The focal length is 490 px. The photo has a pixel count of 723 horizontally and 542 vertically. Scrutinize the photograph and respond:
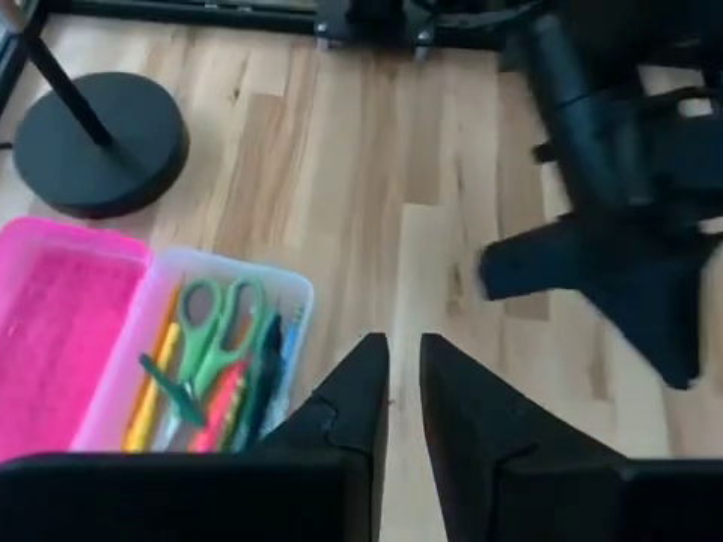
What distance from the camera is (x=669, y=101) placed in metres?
0.24

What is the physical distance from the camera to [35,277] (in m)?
0.42

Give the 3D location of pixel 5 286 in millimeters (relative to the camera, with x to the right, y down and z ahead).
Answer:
(-300, 13, 409)

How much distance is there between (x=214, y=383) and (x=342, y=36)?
1.208ft

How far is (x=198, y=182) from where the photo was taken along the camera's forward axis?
461 millimetres

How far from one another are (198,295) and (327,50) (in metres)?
0.30

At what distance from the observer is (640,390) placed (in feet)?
1.29

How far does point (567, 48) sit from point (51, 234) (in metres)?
0.42

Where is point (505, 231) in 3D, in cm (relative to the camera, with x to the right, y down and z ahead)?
(13.2, -3.7, 44.7)

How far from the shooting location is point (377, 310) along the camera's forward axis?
1.359 ft

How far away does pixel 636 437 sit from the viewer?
379mm

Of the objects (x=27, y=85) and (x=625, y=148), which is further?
(x=27, y=85)

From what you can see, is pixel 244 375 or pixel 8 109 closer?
pixel 244 375

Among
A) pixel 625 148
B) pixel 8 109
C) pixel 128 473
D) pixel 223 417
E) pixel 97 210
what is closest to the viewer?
pixel 128 473

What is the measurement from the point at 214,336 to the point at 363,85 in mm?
300

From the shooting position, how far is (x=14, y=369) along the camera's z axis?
0.39 m

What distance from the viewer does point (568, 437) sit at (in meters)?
0.06

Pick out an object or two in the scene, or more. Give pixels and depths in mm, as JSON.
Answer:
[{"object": "open pink lid", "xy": [76, 369], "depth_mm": 389}]
